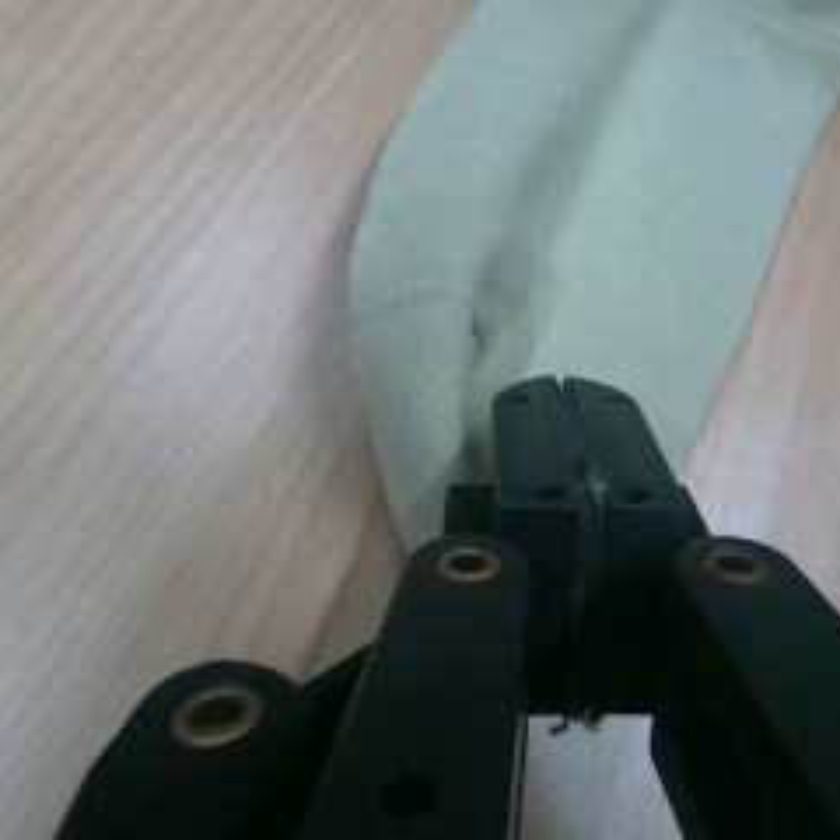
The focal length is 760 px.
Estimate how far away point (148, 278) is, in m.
0.118
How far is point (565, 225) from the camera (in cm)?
13.3
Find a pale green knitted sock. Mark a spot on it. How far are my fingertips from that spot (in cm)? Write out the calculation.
Where the fingertips would meet: at (551, 471), depth ≈ 11.4 cm
Pale green knitted sock: at (593, 166), depth ≈ 14.0 cm
Ahead = object depth - fingertip depth = 14.0 - 11.4 = 2.6 cm
Right of the fingertips ≈ 1.0 cm
Down from the fingertips ≈ -5.4 cm
Straight-line distance = √(ahead² + right² + down²) = √(2.6² + 1.0² + (-5.4)²) = 6.1 cm
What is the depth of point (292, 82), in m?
0.142
